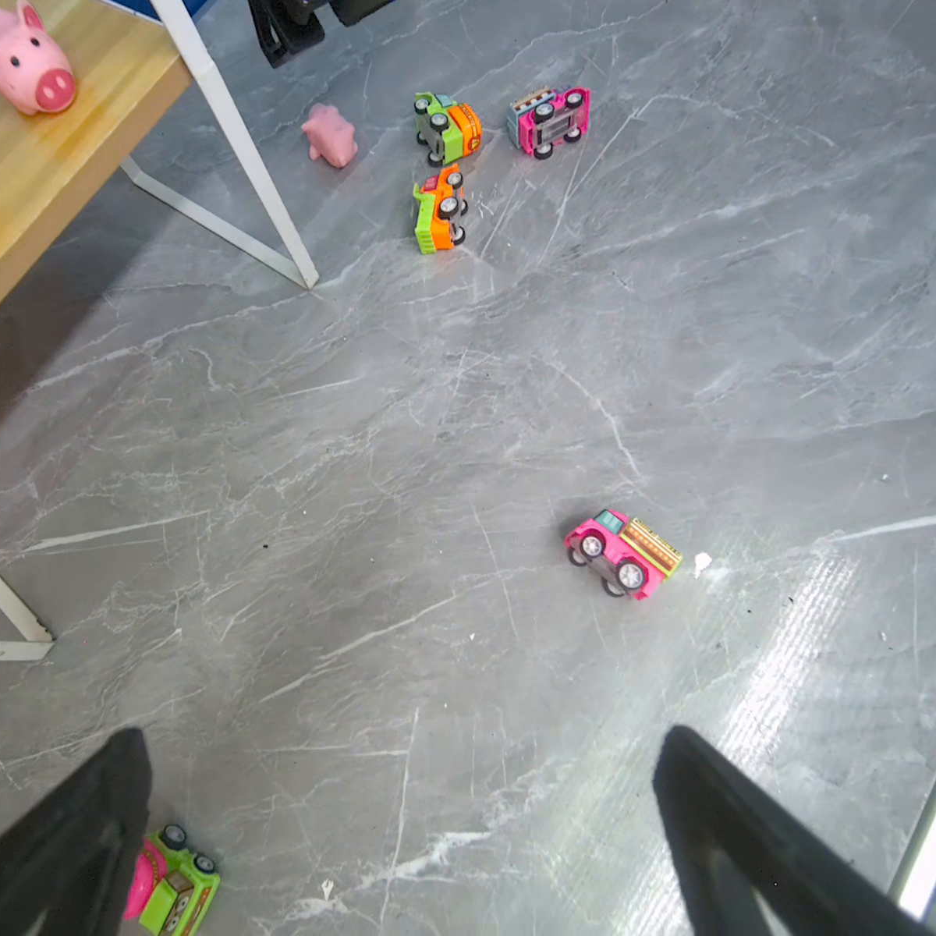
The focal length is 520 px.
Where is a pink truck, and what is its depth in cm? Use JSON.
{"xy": [609, 544], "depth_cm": 26.5}
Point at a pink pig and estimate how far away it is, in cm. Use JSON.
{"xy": [16, 56], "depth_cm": 20.8}
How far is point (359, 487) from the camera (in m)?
0.326
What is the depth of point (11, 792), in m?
0.306
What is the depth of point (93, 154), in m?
0.216
